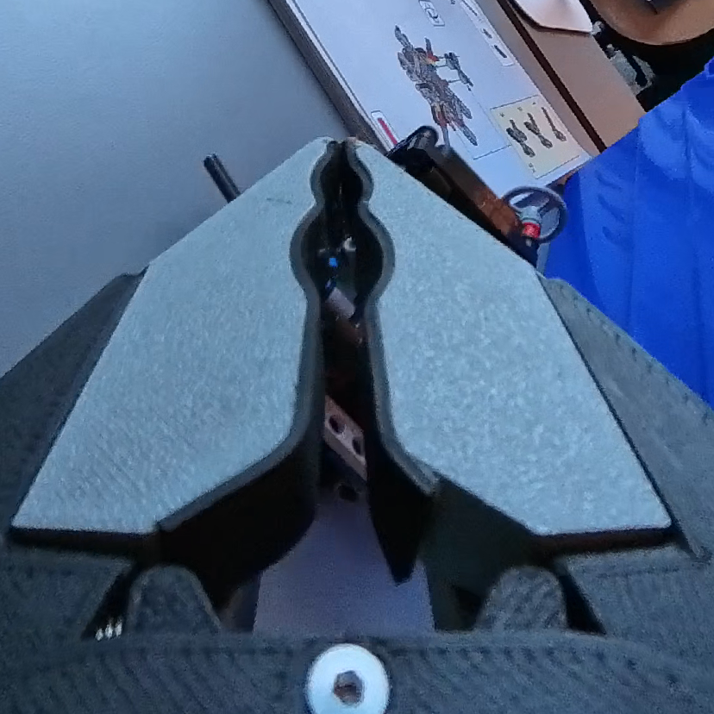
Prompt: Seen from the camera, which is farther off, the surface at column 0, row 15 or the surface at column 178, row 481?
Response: surface at column 0, row 15

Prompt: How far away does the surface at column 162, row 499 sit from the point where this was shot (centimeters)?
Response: 7.1

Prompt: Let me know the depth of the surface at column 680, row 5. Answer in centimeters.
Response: 40.5

